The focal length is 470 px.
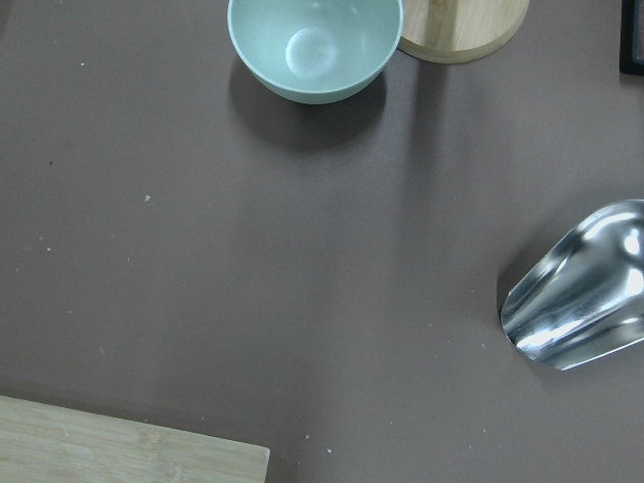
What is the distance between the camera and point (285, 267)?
0.379 metres

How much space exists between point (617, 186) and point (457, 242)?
5.61 inches

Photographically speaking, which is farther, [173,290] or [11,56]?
[11,56]

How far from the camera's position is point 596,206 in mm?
384

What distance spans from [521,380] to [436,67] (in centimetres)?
26.8

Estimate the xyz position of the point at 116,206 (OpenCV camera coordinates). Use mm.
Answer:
(-169, -29, 391)

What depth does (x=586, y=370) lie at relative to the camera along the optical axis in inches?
14.17

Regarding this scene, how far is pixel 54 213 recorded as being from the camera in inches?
15.40

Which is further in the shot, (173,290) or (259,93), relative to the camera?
(259,93)

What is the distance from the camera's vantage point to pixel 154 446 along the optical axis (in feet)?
1.127

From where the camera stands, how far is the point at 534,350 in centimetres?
35.4

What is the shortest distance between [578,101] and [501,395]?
0.835ft

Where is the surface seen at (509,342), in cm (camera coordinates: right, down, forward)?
(14.5, 7.8, 36.5)

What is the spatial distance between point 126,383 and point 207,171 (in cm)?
17.9

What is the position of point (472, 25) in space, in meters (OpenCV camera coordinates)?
(0.129, -0.186, 0.405)

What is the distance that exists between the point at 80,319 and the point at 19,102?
198mm

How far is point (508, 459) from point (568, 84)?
1.022ft

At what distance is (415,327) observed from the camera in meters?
0.368

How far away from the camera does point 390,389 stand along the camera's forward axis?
0.360 m

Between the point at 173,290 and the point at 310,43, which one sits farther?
the point at 310,43

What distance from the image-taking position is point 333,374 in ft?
1.190
